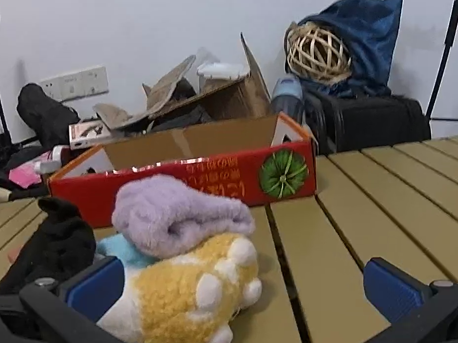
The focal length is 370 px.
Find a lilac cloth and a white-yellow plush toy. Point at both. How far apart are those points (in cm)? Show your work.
Lilac cloth: at (175, 215), depth ≈ 22.6 cm
White-yellow plush toy: at (185, 291), depth ≈ 19.1 cm
Offset in the image plane ≈ 4.0 cm
Depth offset = 22.6 - 19.1 = 3.5 cm
Distance = √(offset in the image plane² + depth offset²) = √(4.0² + 3.5²) = 5.3 cm
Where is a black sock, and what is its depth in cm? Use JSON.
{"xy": [57, 242], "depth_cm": 23.9}
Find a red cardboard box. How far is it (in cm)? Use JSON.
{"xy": [195, 173], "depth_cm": 41.4}
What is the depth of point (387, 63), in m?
0.956
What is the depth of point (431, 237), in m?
0.297
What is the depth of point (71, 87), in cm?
110.7
